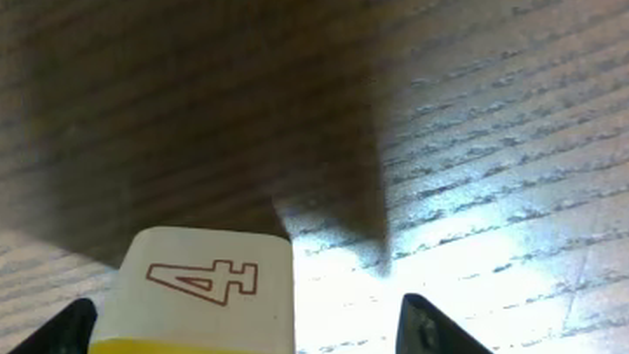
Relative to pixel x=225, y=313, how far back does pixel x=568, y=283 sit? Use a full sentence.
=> Pixel x=568, y=283 is farther from the camera than pixel x=225, y=313 by 2.6 centimetres.
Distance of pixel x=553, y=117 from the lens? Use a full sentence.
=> The z-distance from the camera to pixel x=553, y=117 is 9.6 centimetres.
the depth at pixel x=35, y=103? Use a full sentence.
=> From where the picture was taken, pixel x=35, y=103 is about 9.2 centimetres away.
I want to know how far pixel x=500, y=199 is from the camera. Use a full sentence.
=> Looking through the camera, pixel x=500, y=199 is about 10.2 centimetres away.
